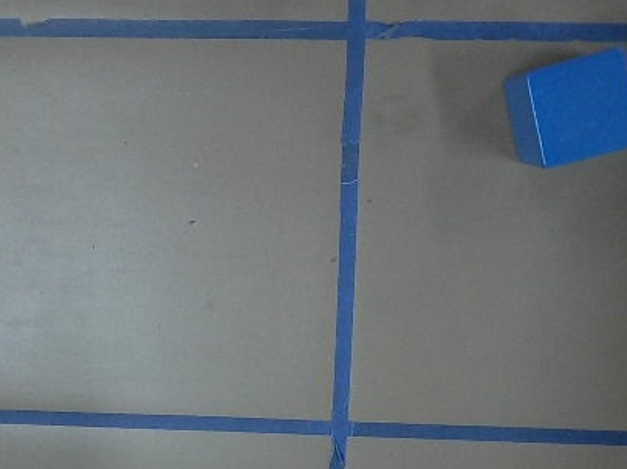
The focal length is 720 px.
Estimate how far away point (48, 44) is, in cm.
41.2
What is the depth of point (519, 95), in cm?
37.6
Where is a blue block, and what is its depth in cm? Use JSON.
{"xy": [572, 109], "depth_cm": 35.7}
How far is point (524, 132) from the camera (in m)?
0.384
